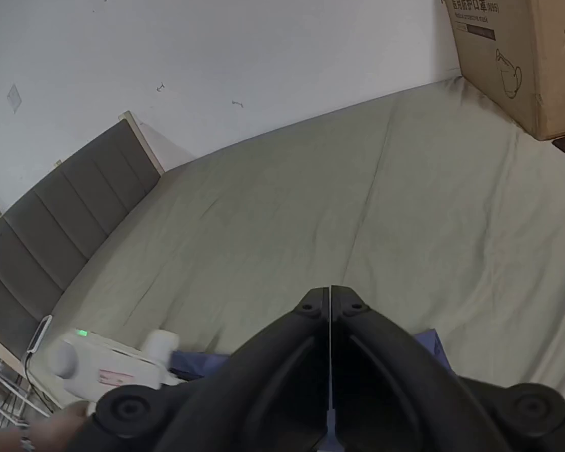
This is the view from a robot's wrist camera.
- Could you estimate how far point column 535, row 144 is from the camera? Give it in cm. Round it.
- About 43cm
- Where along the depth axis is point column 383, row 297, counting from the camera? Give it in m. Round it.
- About 0.39m
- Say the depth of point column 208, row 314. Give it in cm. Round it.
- About 52cm
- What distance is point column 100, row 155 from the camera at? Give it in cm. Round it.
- About 112cm
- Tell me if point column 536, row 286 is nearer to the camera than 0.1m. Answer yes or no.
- No
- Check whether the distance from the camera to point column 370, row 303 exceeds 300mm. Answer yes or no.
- Yes
